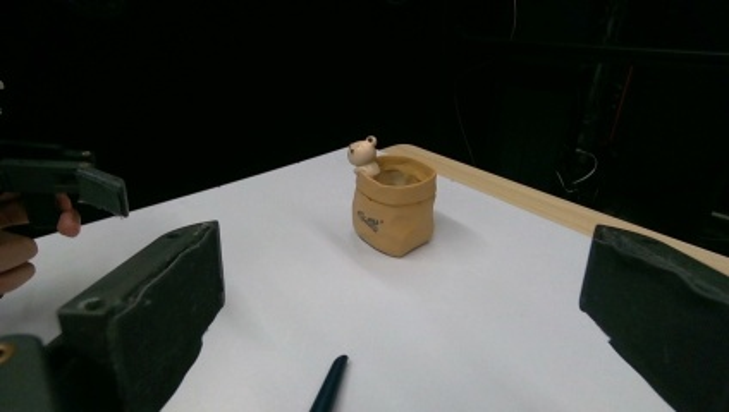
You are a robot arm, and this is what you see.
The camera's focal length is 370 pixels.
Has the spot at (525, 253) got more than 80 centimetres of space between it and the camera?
no
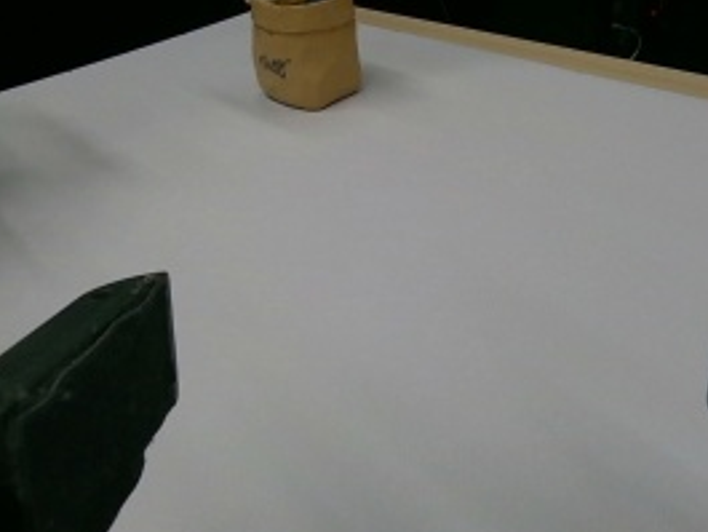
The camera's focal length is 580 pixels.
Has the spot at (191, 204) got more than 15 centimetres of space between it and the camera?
yes
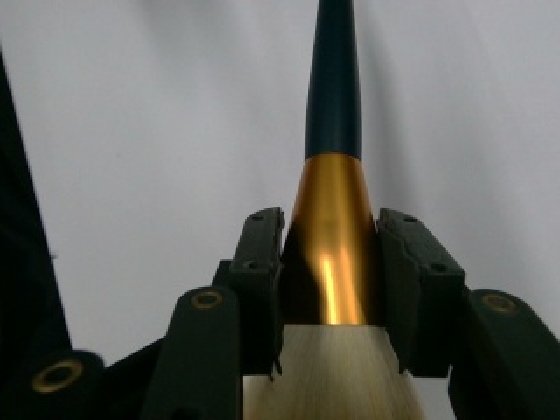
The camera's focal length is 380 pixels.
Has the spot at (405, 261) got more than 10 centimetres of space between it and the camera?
no
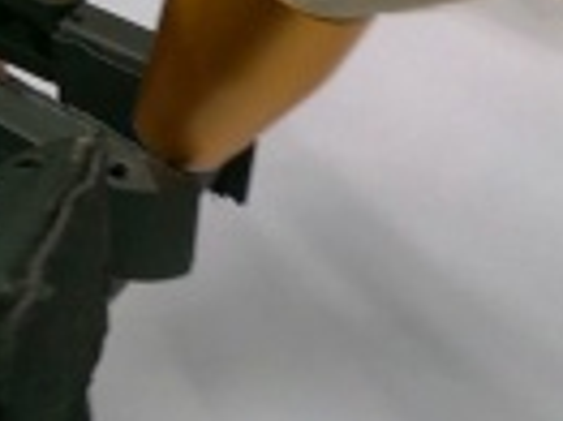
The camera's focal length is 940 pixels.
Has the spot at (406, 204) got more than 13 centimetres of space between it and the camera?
yes
